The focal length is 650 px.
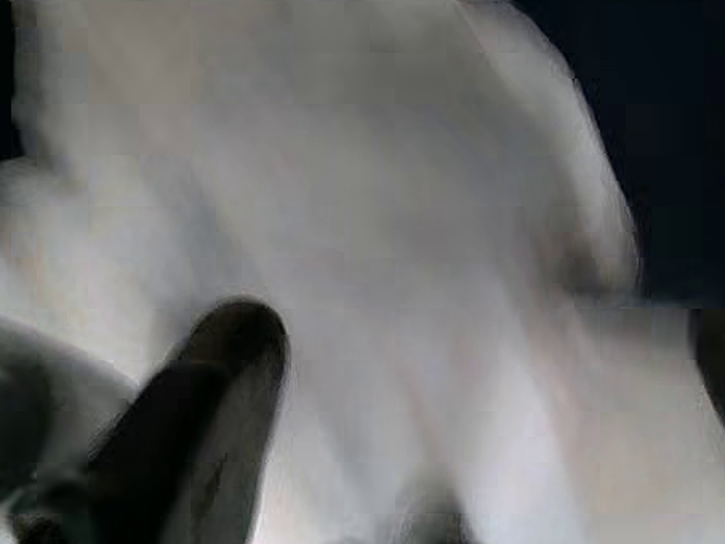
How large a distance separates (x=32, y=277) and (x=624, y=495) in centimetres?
61.4

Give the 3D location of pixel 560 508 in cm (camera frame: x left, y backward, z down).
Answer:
(-17.7, -56.5, 21.0)

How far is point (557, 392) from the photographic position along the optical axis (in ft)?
1.871

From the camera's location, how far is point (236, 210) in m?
0.636

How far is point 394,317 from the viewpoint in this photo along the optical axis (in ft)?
1.967

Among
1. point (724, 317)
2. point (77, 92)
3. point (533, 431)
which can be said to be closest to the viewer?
point (724, 317)

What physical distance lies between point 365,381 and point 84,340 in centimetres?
28.6

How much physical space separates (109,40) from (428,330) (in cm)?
49.6

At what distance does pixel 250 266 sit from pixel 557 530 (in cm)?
37.1

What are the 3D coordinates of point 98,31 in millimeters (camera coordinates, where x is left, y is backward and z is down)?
(303, -757, -277)

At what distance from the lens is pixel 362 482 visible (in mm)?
597

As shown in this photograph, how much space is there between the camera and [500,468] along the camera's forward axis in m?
0.576

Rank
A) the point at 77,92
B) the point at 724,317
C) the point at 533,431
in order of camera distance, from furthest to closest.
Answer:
the point at 77,92
the point at 533,431
the point at 724,317

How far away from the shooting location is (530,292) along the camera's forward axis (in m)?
0.579

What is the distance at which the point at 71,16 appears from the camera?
2.517 feet

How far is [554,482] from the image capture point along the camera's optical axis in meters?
0.567

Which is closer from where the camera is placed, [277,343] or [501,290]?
[277,343]

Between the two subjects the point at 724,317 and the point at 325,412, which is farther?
the point at 325,412

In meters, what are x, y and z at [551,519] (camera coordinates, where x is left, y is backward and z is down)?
(-0.168, -0.566, 0.221)

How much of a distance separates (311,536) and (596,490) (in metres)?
0.263

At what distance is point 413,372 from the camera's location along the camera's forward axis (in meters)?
0.594

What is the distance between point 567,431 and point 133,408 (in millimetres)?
553

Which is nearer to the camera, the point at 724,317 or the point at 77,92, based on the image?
the point at 724,317
